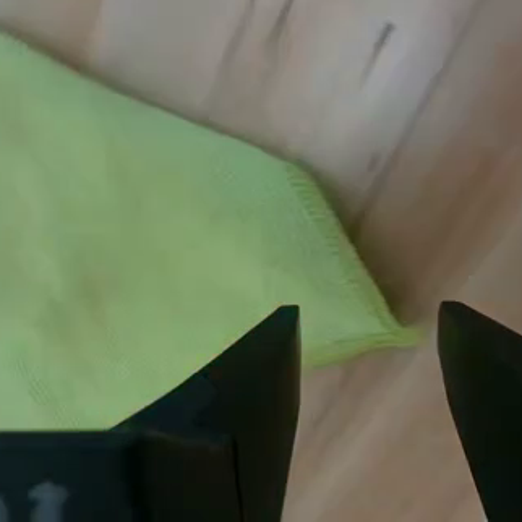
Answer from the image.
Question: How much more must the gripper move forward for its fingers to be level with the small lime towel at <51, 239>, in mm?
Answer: 73

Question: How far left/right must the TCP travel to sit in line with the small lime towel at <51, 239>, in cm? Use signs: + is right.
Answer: -10.3

